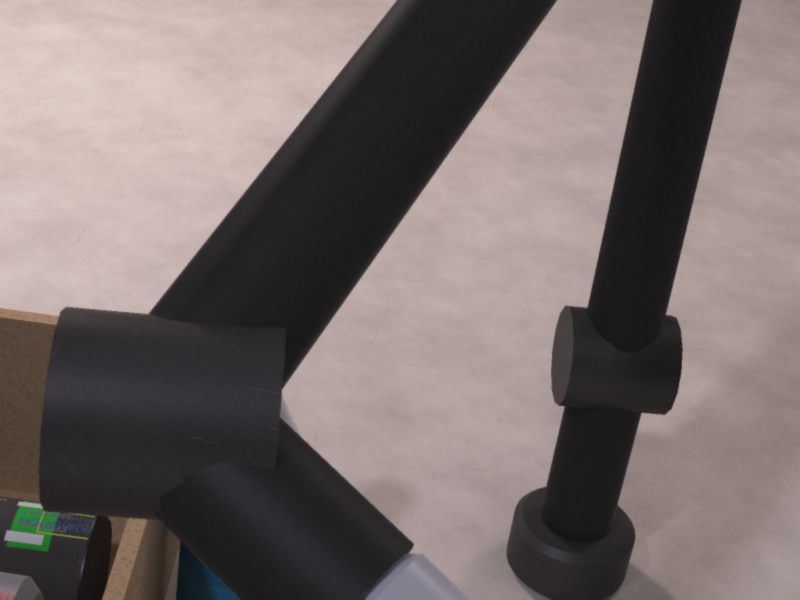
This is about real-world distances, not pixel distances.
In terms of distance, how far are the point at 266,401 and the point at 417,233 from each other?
0.831 meters

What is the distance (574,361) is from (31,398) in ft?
0.978

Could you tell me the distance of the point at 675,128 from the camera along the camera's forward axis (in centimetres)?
73.4

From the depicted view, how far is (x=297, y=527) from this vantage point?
378mm

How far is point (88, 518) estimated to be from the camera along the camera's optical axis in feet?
2.530

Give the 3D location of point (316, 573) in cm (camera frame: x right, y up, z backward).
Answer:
(-2.0, -6.7, -37.5)

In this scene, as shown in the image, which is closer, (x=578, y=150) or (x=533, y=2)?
(x=533, y=2)

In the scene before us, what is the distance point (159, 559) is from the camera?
0.773m

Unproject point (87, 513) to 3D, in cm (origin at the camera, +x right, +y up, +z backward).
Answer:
(-8.1, -5.5, -39.8)

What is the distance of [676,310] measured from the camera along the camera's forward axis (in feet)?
3.804

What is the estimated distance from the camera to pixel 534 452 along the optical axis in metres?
0.983

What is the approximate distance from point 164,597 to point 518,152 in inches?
25.53

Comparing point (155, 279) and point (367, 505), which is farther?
point (155, 279)

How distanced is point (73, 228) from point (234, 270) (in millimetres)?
766

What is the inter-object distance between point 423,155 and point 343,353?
0.610 metres

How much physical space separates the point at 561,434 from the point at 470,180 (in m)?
0.491

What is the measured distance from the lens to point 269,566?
0.377 m

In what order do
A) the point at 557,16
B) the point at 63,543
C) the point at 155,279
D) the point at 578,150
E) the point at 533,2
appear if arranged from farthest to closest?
the point at 557,16 → the point at 578,150 → the point at 155,279 → the point at 63,543 → the point at 533,2

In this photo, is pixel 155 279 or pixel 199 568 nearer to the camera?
pixel 199 568

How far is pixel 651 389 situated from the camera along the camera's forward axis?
0.797 m

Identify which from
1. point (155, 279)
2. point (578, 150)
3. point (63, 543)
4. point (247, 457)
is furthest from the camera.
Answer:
point (578, 150)

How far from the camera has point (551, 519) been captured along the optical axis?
33.88 inches

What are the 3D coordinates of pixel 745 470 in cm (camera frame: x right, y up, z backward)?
(22.3, -11.0, -99.7)
